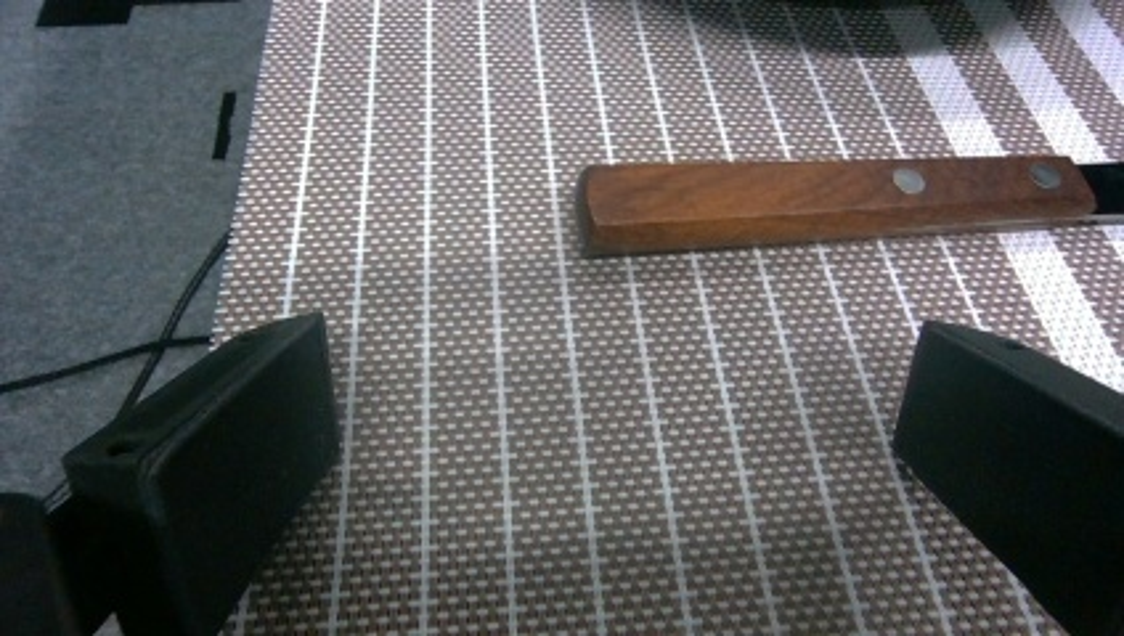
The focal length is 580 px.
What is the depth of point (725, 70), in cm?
13.4
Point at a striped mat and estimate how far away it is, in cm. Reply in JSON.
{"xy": [531, 398], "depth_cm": 9.8}
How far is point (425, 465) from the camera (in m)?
0.093
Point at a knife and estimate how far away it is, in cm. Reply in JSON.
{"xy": [836, 202], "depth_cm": 10.4}
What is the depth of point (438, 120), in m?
0.125
